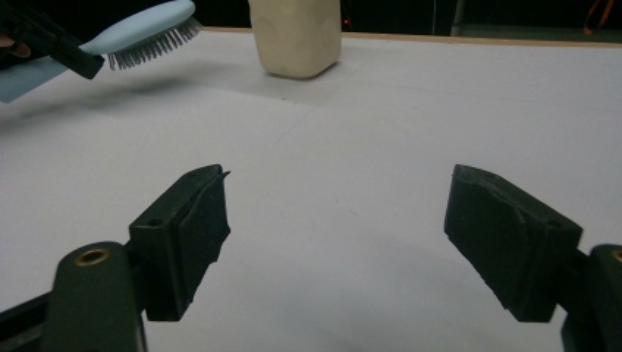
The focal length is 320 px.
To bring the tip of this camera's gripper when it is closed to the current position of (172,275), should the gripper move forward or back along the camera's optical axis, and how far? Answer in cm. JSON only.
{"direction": "back", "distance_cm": 4.4}

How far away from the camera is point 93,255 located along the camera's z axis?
0.06 m

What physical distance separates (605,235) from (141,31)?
1.342ft

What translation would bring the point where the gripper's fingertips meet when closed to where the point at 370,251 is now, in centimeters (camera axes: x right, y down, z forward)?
(2.3, 3.3, 5.5)

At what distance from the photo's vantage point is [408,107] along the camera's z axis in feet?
0.93

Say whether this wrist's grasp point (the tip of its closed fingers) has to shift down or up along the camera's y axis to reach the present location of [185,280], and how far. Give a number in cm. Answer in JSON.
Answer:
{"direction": "down", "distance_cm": 1.7}

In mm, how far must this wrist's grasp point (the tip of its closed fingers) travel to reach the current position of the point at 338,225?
74

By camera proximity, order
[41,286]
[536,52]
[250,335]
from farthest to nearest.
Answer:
[536,52] → [41,286] → [250,335]

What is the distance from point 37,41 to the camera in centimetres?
29.6

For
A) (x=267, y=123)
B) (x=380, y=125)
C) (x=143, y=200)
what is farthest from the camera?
(x=267, y=123)

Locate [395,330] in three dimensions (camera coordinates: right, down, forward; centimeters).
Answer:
(3.6, 6.5, 13.4)

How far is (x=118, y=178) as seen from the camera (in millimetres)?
244

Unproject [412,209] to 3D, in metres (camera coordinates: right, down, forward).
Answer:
(0.060, 0.020, 0.187)

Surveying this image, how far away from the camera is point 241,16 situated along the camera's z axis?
1546mm

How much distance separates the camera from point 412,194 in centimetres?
19.7

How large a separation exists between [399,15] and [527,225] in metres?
1.65

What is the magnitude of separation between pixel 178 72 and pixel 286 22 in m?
0.19

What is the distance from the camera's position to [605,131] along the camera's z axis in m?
0.23

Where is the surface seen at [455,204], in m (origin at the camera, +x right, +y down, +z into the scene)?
(0.043, 0.009, 0.095)

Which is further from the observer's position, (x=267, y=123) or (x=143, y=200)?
(x=267, y=123)

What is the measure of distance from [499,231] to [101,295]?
0.281 ft

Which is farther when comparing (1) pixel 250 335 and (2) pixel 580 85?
(2) pixel 580 85

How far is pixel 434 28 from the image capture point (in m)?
1.49

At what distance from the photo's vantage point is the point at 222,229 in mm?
96

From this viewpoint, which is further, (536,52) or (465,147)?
(536,52)

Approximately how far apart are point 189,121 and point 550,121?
1.013ft

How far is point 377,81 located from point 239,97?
14.7cm
